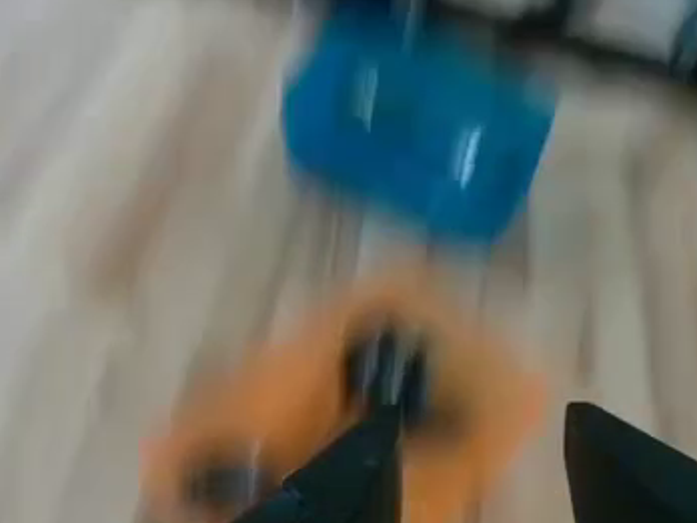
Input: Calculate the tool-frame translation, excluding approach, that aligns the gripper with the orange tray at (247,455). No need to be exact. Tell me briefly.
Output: It's 4 in to the left and 5 in down.
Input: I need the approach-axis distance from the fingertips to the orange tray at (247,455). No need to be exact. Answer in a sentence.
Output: Moving straight along its axis, the tool tip reaches the level of the orange tray at (247,455) after 9 in.
